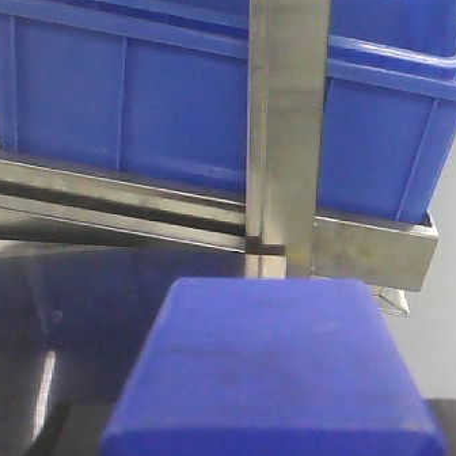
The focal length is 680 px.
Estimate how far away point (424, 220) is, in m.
0.684
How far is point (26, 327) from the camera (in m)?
0.508
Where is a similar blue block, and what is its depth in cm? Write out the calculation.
Pixel: (273, 441)
Edge pixels: (102, 445), (444, 445)
Span in the image = 444 - 102 = 342 px
True span ≈ 3.9 cm
Distance = focal length × true span / span in the image = 680 × 3.9 / 342 = 7.8 cm
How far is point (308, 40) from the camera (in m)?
0.522
